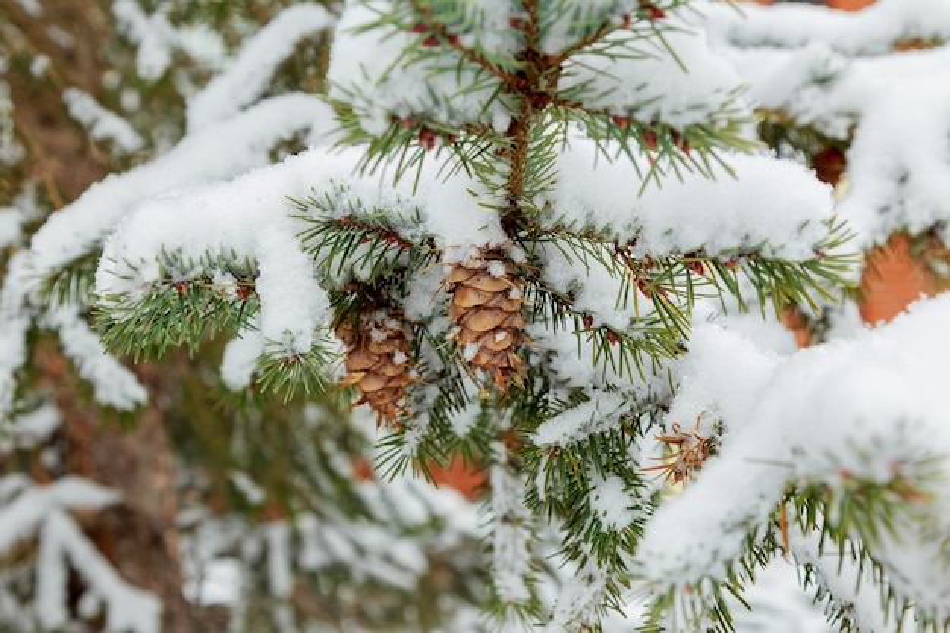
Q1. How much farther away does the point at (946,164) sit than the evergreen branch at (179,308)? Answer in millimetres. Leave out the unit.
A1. 152

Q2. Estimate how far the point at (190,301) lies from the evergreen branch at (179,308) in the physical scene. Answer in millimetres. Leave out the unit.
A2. 7

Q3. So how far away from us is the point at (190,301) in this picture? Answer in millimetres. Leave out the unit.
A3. 447

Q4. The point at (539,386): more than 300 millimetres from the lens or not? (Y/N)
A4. Y

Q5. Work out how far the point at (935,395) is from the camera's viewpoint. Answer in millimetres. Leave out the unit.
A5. 353

